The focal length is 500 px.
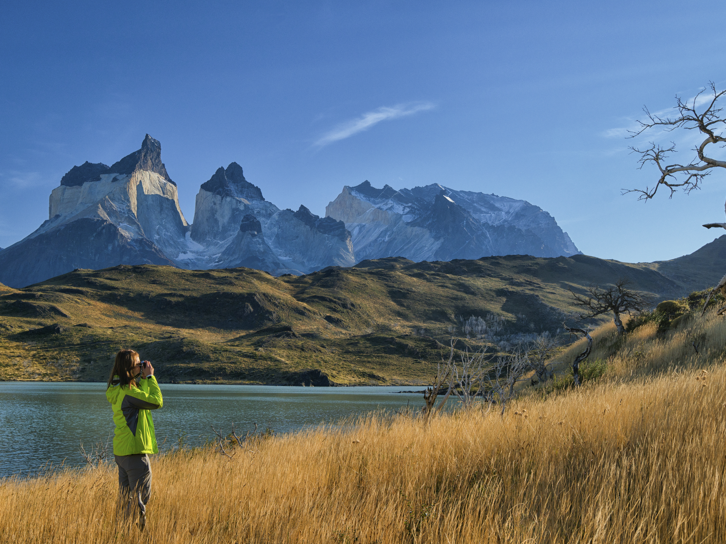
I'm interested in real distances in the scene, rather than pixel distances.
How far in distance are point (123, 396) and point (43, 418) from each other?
4240cm

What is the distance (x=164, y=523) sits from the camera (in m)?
4.46

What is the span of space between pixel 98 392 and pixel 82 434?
47.6 m

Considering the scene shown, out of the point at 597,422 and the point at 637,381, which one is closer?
the point at 597,422

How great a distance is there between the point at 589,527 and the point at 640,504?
0.64m

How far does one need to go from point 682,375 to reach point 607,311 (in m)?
22.8

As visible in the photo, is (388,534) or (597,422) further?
(597,422)

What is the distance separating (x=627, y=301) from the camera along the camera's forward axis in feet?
85.4

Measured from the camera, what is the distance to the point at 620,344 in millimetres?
21439

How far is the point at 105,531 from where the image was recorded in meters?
4.58

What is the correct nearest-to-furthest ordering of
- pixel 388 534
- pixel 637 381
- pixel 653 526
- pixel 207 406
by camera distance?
1. pixel 653 526
2. pixel 388 534
3. pixel 637 381
4. pixel 207 406

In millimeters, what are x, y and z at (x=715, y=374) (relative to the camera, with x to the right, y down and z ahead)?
(4724, 1384, 6573)

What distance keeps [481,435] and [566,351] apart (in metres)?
26.1

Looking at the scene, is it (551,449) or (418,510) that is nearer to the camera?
(418,510)

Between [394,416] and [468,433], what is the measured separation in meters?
5.38

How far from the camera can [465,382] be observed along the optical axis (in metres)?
13.4

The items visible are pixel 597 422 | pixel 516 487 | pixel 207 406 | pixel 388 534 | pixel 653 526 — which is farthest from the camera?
pixel 207 406

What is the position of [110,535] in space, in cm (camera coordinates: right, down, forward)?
(-230, 240, 460)

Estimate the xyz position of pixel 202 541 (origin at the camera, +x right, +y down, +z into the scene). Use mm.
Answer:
(-1277, 2155, 4016)

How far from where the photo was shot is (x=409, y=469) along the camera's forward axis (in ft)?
16.8

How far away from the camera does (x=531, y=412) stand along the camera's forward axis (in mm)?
6674

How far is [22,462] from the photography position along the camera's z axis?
75.6 feet

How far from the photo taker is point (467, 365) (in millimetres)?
13649
